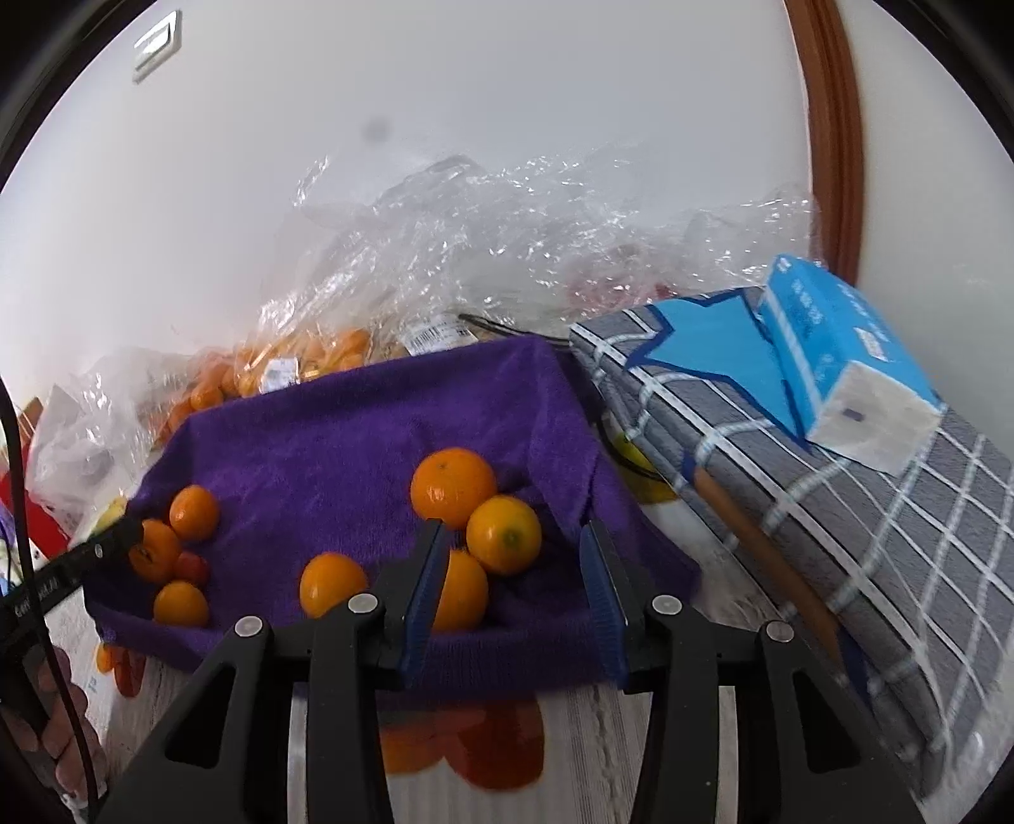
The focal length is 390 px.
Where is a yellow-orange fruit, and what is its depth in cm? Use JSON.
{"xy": [504, 534], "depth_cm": 15.0}
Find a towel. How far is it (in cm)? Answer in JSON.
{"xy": [381, 431], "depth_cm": 25.9}
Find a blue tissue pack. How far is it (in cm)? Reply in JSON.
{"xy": [837, 374], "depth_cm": 13.8}
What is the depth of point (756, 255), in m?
0.322
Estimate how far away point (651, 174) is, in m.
0.326
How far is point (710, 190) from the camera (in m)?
0.333
